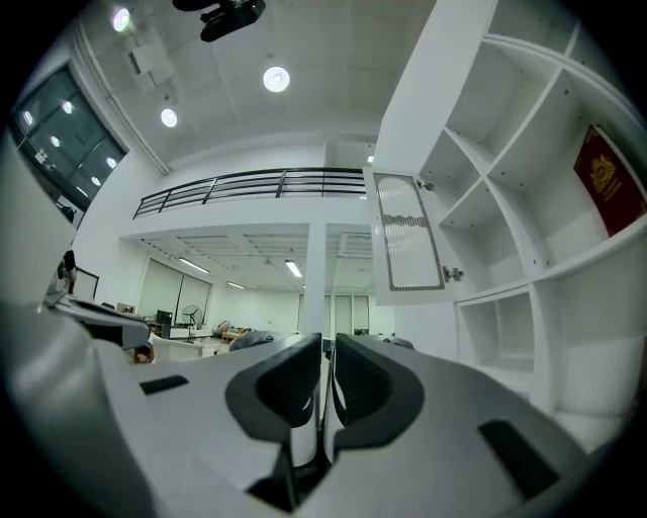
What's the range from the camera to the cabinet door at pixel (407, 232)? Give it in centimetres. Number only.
55.3
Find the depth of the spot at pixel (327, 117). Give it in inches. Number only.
121.7
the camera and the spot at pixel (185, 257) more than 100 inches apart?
Yes
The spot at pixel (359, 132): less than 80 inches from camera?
No
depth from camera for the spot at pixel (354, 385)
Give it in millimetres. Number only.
81
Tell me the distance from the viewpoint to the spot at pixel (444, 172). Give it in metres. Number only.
0.630
